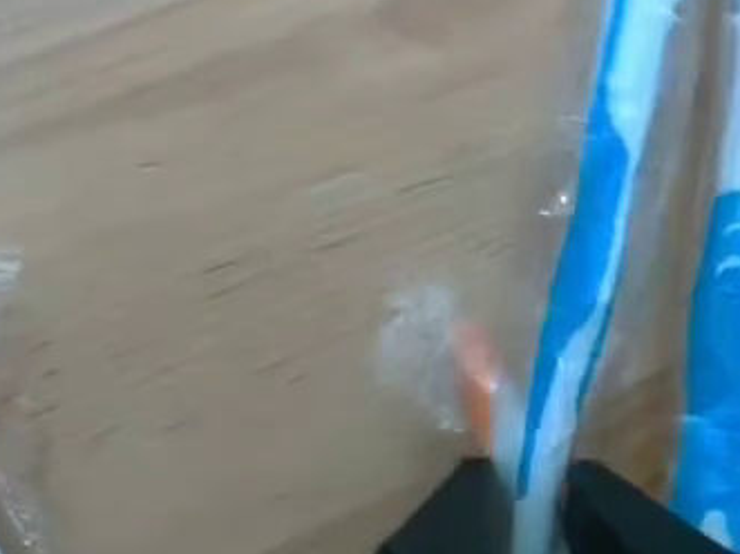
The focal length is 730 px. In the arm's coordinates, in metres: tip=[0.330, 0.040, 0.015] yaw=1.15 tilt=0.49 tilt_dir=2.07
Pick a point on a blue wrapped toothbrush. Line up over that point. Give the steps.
Blue wrapped toothbrush: at (584, 300)
Spot straight below the gripper: (525, 498)
Error right in the image ≈ 0.007 m
Error up in the image ≈ 0.029 m
Image right, in the arm's axes = (cos(yaw), sin(yaw)) = (cos(1.15), sin(1.15)) = (0.408, 0.913)
Image up, in the arm's axes = (-sin(yaw), cos(yaw)) = (-0.913, 0.408)
Move = error right * image right + error up * image up = 0.007 * (0.408, 0.913) + 0.029 * (-0.913, 0.408) = (-0.024, 0.018) m
Target = tip + move = (0.330, 0.040) + (-0.024, 0.018) = (0.306, 0.058) m
Length of the move = sqrt((-0.024)^2 + 0.018^2) = 0.030 m
Lined up before the move (within 0.02 m)? 0.030 >= 0.02, so no
